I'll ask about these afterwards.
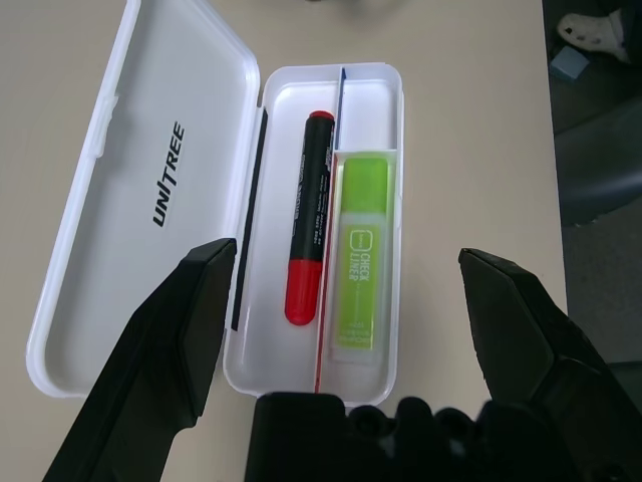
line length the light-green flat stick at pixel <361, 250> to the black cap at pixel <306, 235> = 31 mm
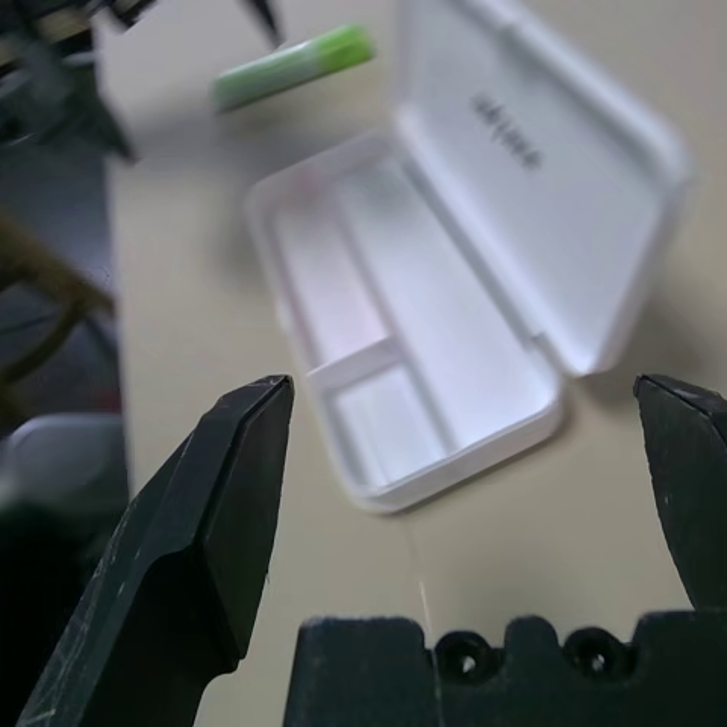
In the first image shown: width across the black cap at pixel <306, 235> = 18 mm
